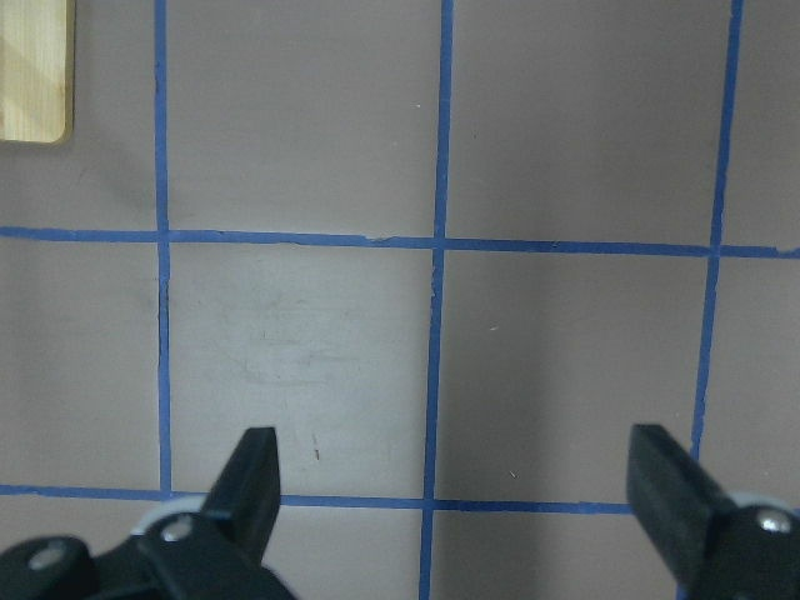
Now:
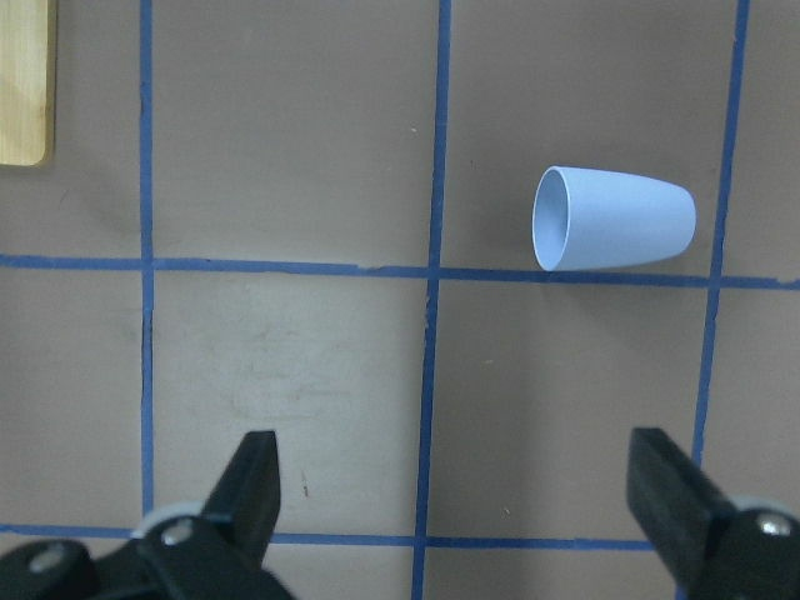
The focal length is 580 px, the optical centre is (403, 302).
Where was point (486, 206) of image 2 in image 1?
[490, 178]
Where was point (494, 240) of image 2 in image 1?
[498, 211]
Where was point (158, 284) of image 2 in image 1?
[173, 255]
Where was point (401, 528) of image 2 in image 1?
[410, 490]
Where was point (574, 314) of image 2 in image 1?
[576, 282]
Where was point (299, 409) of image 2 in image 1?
[310, 376]
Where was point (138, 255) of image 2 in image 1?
[154, 228]
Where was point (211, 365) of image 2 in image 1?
[225, 333]
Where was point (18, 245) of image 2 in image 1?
[40, 219]
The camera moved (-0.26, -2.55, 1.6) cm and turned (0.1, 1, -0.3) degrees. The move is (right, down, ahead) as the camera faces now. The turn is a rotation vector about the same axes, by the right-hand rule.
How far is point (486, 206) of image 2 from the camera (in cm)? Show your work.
In image 1: (490, 178)
Lens distortion: small
With the camera's turn undone = (490, 178) rotated by (-0.1, -1, 0.3) degrees = (480, 180)
Parallax in y = 180 - 206 = -26 px
Pixels from centre = 180 - 302 = -122 px
Depth = (focal length × move down - pixels from centre × move ahead) / parallax = (580 × (-2.55) - (-122) × 1.6) / (-26) = (-1479 - (-195.2)) / (-26) = -1283.8 / (-26) = 49.4 cm
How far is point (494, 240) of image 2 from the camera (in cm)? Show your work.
In image 1: (498, 211)
Lens distortion: small
With the camera's turn undone = (498, 211) rotated by (-0.1, -1, 0.3) degrees = (488, 213)
Parallax in y = 213 - 240 = -27 px
Pixels from centre = 213 - 302 = -89 px
Depth = (focal length × move down - pixels from centre × move ahead) / parallax = (580 × (-2.55) - (-89) × 1.6) / (-27) = (-1479 - (-142.4)) / (-27) = -1336.6 / (-27) = 49.5 cm
